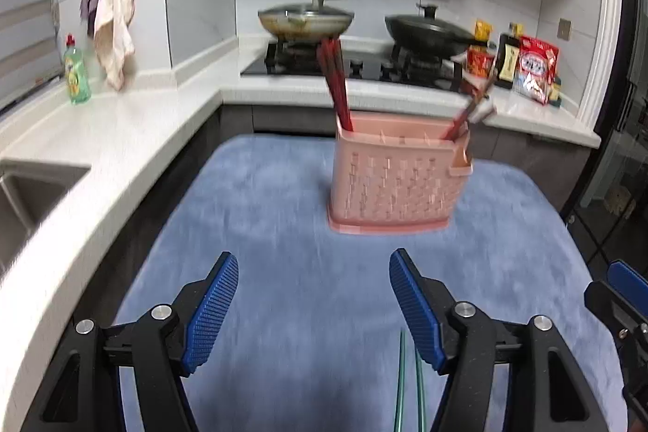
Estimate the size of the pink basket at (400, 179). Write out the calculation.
Real size ≈ 15.9 cm
Edges: (396, 233), (406, 116)
Size in the image = √((406 − 396)² + (233 − 116)²) = 117 px
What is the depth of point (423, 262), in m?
0.341
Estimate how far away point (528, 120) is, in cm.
65.6
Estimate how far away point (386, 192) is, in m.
0.343
